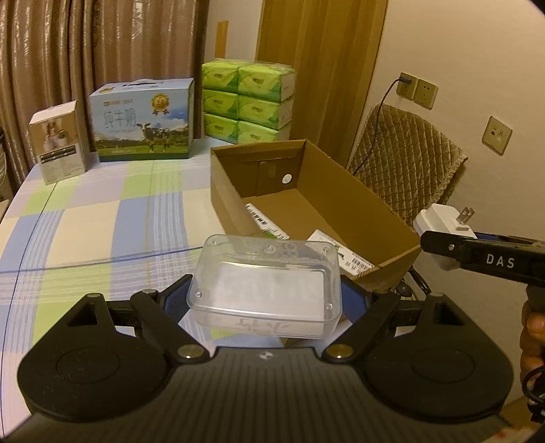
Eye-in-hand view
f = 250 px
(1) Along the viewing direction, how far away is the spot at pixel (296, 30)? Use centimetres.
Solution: 62.3
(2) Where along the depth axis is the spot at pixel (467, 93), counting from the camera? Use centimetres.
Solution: 51.0
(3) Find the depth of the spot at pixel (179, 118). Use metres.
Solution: 0.566
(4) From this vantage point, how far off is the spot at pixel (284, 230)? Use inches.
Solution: 19.0
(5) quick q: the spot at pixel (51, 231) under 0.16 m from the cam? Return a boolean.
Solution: False
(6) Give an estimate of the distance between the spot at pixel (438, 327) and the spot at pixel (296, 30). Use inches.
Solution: 32.6
